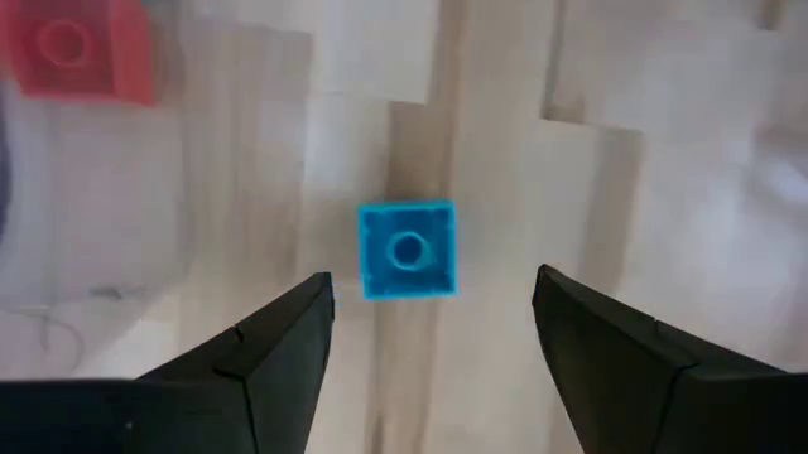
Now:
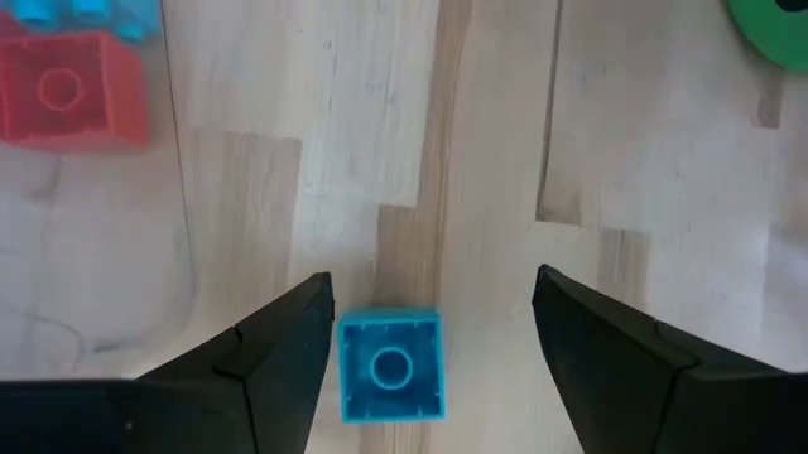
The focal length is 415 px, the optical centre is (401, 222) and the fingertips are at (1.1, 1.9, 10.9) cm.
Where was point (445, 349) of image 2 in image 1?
[457, 235]
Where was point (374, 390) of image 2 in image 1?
[392, 271]
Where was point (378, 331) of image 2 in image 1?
[395, 217]
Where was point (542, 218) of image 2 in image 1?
[546, 116]
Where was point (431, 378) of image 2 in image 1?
[443, 259]
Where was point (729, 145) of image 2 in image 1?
[729, 48]
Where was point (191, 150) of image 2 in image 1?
[201, 42]
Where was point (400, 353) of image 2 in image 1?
[416, 238]
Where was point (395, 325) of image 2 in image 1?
[411, 212]
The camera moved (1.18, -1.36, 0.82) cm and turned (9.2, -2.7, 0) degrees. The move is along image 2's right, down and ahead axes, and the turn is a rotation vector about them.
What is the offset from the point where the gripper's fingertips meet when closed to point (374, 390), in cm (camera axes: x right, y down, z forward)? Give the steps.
Match in image 1: (392, 271)
Lens distortion: small
Corrected for the turn = (392, 271) rotated by (-9.2, 2.7, 0) degrees = (412, 341)
Parallax in y = 341 − 390 = -49 px
Pixels from centre = 341 − 222 = 119 px
Depth = (focal length × move down − pixels from centre × move ahead) / parallax = (415 × (-1.36) − 119 × 0.82) / (-49) = (-564.4 − 97.58) / (-49) = -661.98 / (-49) = 13.5 cm
Right of the camera = (x − centre x) × depth / focal length = (374 − 401) × 13.5 / 415 = -0.9 cm
Down from the camera = (y − centre y) × depth / focal length = (390 − 222) × 13.5 / 415 = 5.5 cm
From the fingertips = (right, down, depth) − fingertips = (-0.9, 5.5, 13.5) − (1.1, 1.9, 10.9) = (-2.0, 3.6, 2.6) cm
Between the fingers? no
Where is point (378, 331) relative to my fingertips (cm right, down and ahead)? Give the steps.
Match in image 1: (395, 217)
Lens distortion: small
Corrected for the turn = (395, 217) rotated by (-9.2, 2.7, 0) degrees = (415, 284)
Parallax in y = 284 − 331 = -47 px
Pixels from centre = 284 − 222 = 62 px
Depth = (focal length × move down − pixels from centre × move ahead) / parallax = (415 × (-1.36) − 62 × 0.82) / (-47) = (-564.4 − 50.84) / (-47) = -615.24 / (-47) = 13.1 cm
Right of the camera = (x − centre x) × depth / focal length = (378 − 401) × 13.1 / 415 = -0.7 cm
Down from the camera = (y − centre y) × depth / focal length = (331 − 222) × 13.1 / 415 = 3.4 cm
From the fingertips = (right, down, depth) − fingertips = (-0.7, 3.4, 13.1) − (1.1, 1.9, 10.9) = (-1.8, 1.5, 2.2) cm
Between the fingers? no
